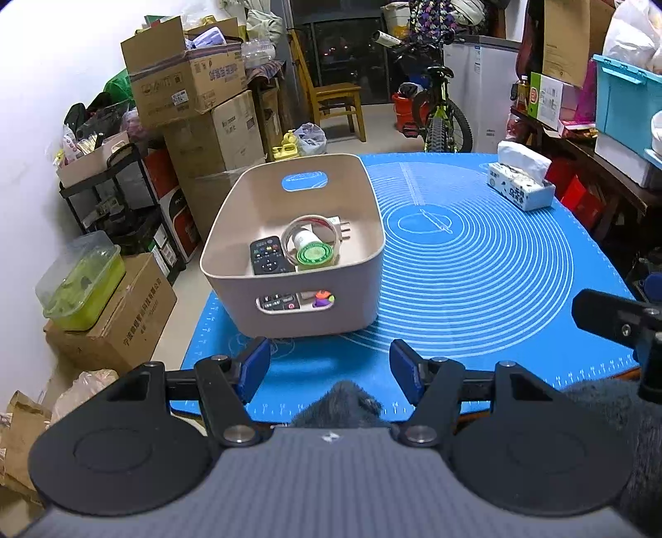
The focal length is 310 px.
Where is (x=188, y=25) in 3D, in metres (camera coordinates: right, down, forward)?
(-0.852, -1.436, 1.233)

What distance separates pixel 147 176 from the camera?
39.04 inches

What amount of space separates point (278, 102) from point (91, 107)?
122.5cm

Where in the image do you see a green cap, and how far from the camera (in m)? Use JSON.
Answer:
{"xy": [313, 253], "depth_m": 0.411}

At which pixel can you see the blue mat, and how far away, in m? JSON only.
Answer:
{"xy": [476, 264], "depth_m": 0.427}

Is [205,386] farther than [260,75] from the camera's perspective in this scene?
No

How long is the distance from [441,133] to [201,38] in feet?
3.160

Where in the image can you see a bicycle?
(434, 112)

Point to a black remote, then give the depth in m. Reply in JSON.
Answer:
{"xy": [266, 259], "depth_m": 0.453}

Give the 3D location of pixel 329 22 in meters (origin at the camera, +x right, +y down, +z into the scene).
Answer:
(-0.028, -2.601, 2.476)

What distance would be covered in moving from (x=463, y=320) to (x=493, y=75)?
1.570m

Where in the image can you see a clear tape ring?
(308, 221)

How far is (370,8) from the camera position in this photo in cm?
232.9

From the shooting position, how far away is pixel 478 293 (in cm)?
38.4

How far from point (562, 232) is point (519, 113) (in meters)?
1.094

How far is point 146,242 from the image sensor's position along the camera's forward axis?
1.023 meters

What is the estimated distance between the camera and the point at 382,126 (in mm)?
2511

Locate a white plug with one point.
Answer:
[343,230]

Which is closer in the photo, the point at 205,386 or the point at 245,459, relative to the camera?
the point at 245,459

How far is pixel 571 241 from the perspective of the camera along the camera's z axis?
436mm

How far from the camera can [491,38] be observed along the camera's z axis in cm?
109.8

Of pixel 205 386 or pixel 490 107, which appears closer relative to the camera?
pixel 205 386

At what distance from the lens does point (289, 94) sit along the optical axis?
207.9 centimetres
